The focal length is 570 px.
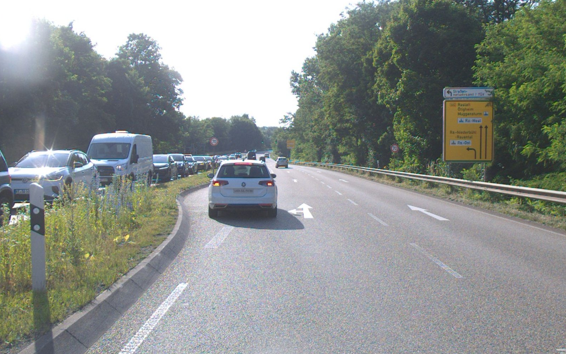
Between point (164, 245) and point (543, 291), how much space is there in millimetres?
5385

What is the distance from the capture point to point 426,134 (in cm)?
4196

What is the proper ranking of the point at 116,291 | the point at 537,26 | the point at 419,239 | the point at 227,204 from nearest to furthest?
the point at 116,291
the point at 419,239
the point at 227,204
the point at 537,26

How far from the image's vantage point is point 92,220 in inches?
400

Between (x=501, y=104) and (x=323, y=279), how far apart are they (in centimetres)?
2726

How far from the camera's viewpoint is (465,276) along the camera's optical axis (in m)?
7.62

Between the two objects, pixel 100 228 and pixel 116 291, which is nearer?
pixel 116 291

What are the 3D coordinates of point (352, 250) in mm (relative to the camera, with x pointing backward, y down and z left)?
(-9599, 1176, -1167)

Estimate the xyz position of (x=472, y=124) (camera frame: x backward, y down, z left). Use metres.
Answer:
(-28.44, -2.52, -9.52)

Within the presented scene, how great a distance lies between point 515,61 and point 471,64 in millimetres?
12832

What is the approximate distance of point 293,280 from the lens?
23.9 feet

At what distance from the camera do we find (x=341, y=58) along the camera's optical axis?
197 ft

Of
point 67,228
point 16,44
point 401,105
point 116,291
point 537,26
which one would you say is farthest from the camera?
point 16,44

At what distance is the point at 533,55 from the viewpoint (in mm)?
28048

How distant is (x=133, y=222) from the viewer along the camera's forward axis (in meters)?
11.2

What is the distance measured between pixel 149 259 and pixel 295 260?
217cm

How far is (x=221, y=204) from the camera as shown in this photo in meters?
13.5

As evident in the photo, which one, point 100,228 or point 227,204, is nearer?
point 100,228

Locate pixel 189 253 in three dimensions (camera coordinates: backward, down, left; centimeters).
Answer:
(-912, 116, 148)

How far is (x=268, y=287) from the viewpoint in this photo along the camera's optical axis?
6.75 m

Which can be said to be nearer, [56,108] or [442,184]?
[442,184]

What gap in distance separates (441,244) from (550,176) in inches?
520

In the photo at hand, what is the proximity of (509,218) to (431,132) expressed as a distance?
2492 centimetres
